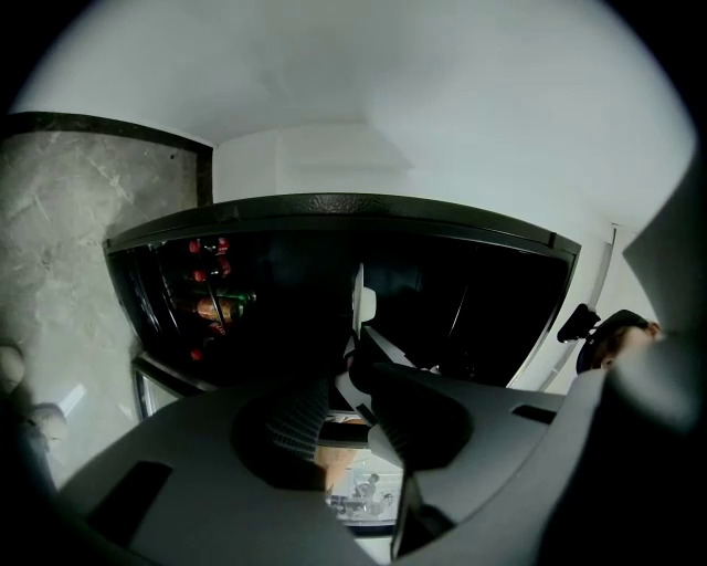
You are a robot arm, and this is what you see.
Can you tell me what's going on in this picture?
A gripper with a white object between its fingers is reaching toward a dark open cabinet with bottles on its left side, while a person in a dark cap is partly visible at the right.
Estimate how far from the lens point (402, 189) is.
Its depth is about 20.2 inches.
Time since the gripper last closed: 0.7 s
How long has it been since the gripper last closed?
0.7 seconds
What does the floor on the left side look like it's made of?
The floor looks like grey marble or stone-patterned tile.
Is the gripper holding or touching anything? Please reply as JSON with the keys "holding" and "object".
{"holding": true, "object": "thin white object"}
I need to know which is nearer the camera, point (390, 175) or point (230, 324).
Point (230, 324) is in front.
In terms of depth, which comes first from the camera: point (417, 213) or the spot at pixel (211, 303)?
Point (417, 213), it seems.
